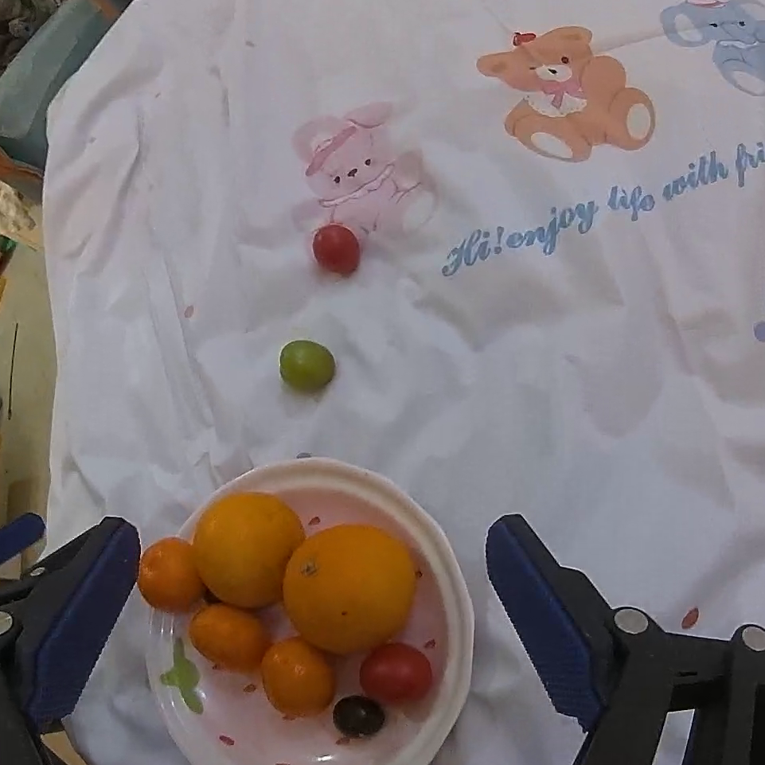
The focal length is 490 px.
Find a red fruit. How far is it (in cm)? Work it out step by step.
Position in the image: (337, 248)
Edges: (310, 244), (361, 254)
Span in pixels = √((361 - 310)² + (254 - 244)²) = 52 px
Physical span ≈ 3.4 cm
Distance = focal length · physical span / span in pixels = 490 · 3.4 / 52 = 32.0 cm
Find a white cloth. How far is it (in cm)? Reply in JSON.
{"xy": [611, 418], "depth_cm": 20.0}
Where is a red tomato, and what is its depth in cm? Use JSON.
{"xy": [396, 673], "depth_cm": 19.0}
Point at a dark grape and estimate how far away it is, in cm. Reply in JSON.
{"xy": [358, 716], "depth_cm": 20.2}
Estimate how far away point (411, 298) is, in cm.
28.1
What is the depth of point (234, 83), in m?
0.391
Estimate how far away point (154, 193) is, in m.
0.446
